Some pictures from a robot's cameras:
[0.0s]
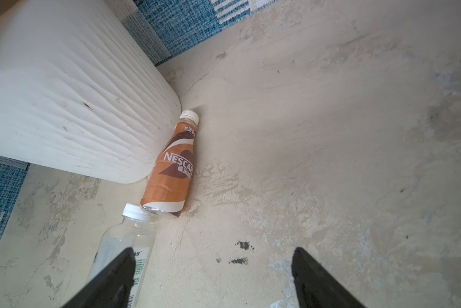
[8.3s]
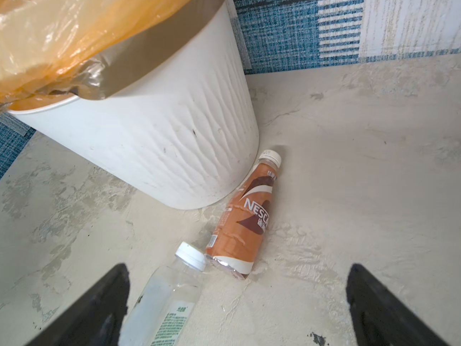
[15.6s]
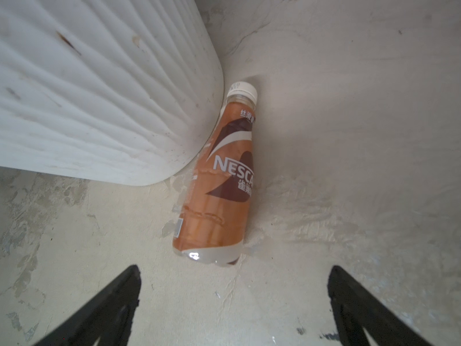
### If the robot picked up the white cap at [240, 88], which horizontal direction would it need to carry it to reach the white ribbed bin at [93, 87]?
left

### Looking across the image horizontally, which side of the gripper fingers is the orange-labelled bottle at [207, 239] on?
left

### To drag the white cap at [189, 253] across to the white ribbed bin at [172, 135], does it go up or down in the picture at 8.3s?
up

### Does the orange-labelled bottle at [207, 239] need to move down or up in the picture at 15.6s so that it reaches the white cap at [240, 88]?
up

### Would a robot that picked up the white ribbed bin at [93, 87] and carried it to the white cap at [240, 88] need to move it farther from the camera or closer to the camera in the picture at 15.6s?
farther

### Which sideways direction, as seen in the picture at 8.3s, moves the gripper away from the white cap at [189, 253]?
right

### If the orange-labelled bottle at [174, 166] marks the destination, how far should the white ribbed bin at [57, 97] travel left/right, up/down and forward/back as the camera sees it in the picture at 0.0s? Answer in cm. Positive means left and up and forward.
[-10.2, -6.8, 6.7]

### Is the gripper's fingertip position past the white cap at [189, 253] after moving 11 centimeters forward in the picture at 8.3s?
No

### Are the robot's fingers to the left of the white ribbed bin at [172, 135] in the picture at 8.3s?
No

